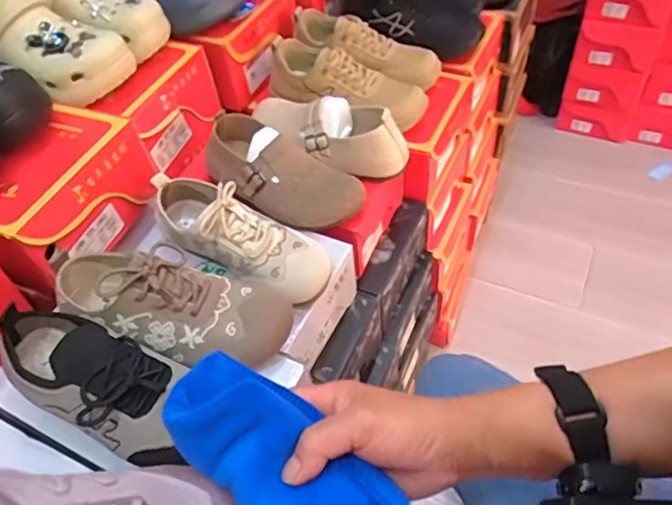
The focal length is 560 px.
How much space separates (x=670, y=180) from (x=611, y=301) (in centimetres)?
43.3

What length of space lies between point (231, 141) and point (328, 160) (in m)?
0.148

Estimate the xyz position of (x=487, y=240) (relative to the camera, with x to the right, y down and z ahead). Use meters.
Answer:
(0.354, -0.028, 1.300)

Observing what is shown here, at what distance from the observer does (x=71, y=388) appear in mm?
449

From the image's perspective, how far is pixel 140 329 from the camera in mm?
506

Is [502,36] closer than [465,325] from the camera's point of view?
Yes

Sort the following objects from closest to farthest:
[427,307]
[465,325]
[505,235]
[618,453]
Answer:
[618,453] → [427,307] → [465,325] → [505,235]

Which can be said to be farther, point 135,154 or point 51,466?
point 135,154

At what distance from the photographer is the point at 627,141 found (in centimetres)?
148.8

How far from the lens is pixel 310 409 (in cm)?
35.6

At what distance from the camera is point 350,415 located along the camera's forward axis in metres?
0.323

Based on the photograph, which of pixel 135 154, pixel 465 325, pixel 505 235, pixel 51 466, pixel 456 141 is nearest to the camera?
pixel 51 466

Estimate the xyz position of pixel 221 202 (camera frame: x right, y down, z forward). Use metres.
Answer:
(-0.122, -0.053, 0.593)

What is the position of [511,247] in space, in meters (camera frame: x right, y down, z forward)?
(0.410, -0.012, 1.299)

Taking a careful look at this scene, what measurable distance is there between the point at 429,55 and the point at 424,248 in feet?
0.968

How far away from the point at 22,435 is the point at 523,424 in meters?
0.434

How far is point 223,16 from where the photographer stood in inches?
30.99

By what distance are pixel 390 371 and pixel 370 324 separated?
136 millimetres

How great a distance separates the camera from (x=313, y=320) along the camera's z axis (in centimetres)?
66.9

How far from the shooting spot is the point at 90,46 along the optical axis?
0.635 metres

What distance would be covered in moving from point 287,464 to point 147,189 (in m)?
0.437

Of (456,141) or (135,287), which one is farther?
(456,141)

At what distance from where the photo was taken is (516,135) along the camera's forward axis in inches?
60.36
